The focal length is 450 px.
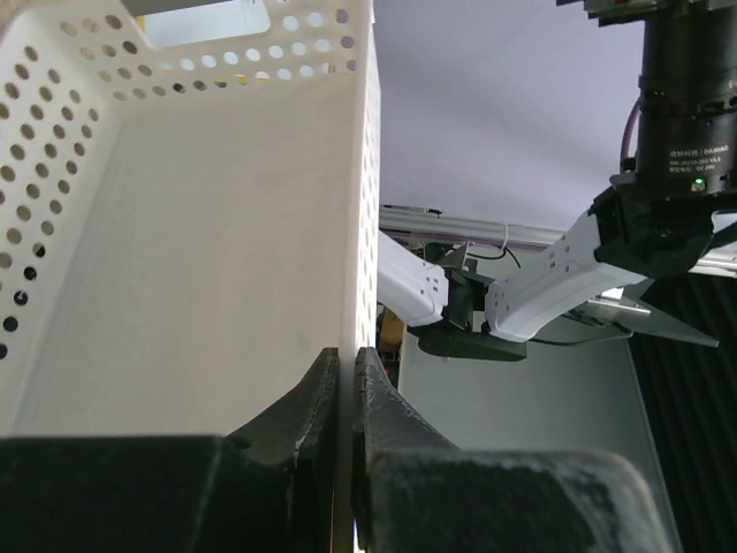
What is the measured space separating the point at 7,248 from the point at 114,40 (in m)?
0.14

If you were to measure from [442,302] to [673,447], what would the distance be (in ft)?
9.54

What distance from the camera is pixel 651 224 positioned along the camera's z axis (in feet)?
1.05

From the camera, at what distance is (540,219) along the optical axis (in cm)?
78.1

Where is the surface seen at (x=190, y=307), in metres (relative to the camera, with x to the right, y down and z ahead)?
(-0.102, 0.015, 0.248)

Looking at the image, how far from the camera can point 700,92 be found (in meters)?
0.26

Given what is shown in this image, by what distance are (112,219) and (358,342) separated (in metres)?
0.21

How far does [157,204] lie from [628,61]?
1.828 feet

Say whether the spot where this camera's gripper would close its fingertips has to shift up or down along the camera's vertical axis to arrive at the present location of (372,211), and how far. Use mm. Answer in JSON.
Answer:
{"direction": "up", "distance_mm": 54}

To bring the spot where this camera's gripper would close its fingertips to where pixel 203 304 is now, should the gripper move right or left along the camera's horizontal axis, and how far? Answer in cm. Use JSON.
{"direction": "left", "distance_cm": 8.6}

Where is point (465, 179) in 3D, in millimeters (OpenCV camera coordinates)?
(150, -166, 732)

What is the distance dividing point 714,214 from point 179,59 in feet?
1.22

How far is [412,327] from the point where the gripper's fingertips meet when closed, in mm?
369

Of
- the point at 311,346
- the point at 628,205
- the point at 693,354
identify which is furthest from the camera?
the point at 693,354

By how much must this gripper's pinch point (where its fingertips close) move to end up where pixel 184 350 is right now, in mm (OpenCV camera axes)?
(-93, 13, 91)

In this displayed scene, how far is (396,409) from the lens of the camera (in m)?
0.09

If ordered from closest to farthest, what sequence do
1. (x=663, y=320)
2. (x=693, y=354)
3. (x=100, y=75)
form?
(x=100, y=75) < (x=663, y=320) < (x=693, y=354)

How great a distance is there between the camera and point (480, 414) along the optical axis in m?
2.99

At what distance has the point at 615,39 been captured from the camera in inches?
20.37

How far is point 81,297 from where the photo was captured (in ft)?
0.84

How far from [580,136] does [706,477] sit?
2679 mm

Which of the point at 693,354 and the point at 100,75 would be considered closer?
the point at 100,75

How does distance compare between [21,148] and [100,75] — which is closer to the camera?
[21,148]

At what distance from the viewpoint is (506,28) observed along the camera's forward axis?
52.9cm

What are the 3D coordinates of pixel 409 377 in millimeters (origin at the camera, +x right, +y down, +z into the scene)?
(244, 670, 3112)

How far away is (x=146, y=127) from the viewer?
11.68 inches

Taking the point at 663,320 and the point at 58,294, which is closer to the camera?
the point at 58,294
